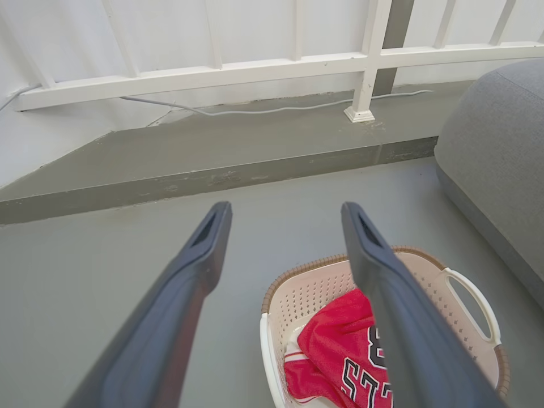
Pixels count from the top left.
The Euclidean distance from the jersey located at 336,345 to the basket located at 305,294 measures 8.6 cm.
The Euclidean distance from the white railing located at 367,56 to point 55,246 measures 87.7 cm.
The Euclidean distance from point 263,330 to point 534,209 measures 45.3 cm.
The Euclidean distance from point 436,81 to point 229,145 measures 81.9 cm.
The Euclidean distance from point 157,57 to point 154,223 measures 51.4 cm.
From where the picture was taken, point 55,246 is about 62.2 cm away.
